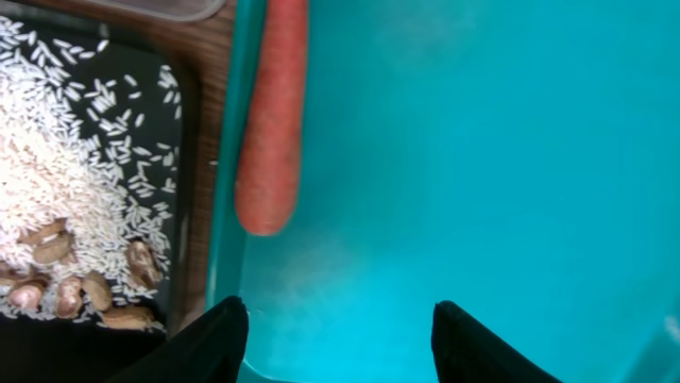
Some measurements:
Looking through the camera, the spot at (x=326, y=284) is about 0.204 m away.
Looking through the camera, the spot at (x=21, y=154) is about 0.166 m away.
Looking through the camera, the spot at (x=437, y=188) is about 0.186 m away.
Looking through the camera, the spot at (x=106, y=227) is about 0.184 m away.
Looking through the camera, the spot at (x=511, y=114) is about 0.173 m away.
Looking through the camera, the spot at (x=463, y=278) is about 0.206 m away.
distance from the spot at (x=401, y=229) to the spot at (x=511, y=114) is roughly 0.082 m
